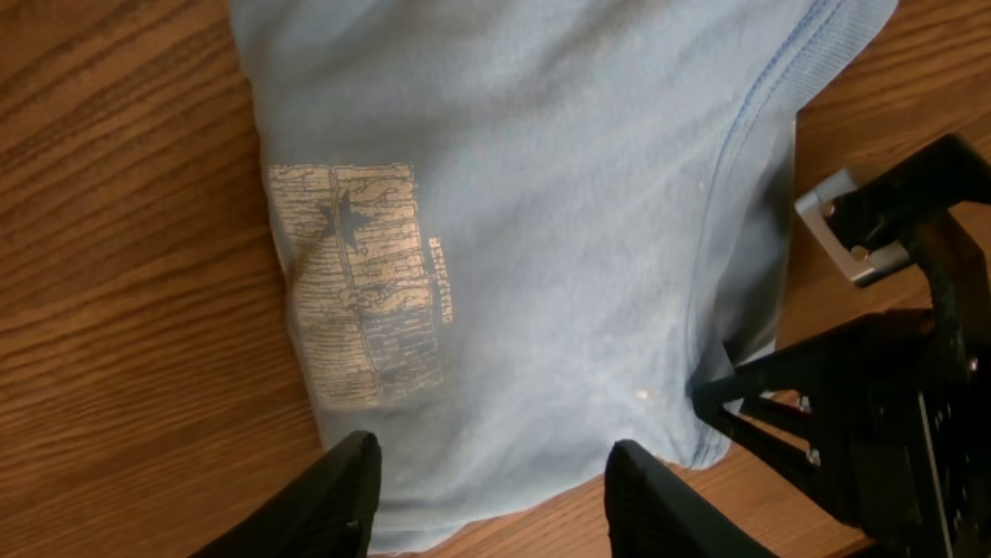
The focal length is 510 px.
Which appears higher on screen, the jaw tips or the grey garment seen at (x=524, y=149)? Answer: In the camera image, the grey garment seen at (x=524, y=149) appears higher than the jaw tips.
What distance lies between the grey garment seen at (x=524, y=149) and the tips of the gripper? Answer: The grey garment seen at (x=524, y=149) is 10.8cm away.
